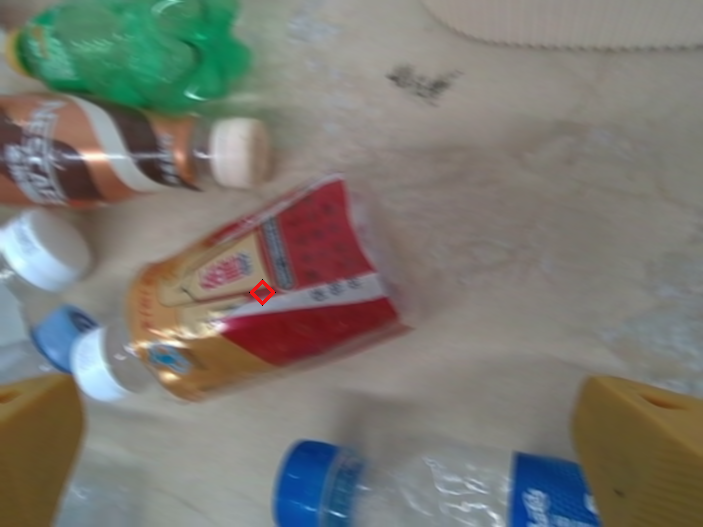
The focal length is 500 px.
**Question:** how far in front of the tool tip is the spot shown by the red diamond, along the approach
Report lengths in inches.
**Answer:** 2.5 inches

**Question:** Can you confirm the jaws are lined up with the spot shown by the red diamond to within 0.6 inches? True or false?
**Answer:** false

